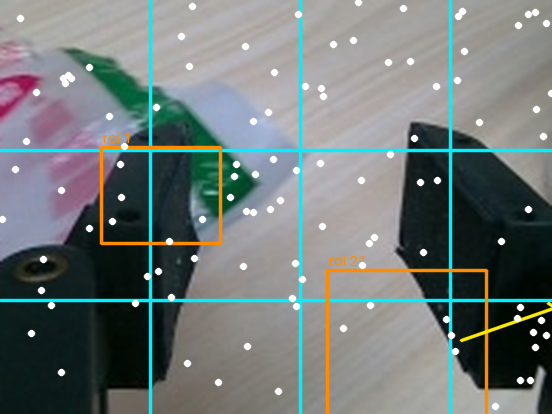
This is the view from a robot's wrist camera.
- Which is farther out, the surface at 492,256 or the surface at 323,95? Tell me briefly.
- The surface at 323,95 is the more distant one.
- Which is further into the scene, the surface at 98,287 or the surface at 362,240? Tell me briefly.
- The surface at 362,240 is further away.
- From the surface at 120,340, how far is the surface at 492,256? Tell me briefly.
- approx 4.9 cm
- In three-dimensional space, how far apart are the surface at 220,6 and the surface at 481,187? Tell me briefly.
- It comes to 19.6 cm.
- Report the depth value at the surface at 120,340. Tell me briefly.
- Around 7.8 cm.
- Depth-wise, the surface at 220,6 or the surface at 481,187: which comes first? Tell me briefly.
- That's the surface at 481,187.
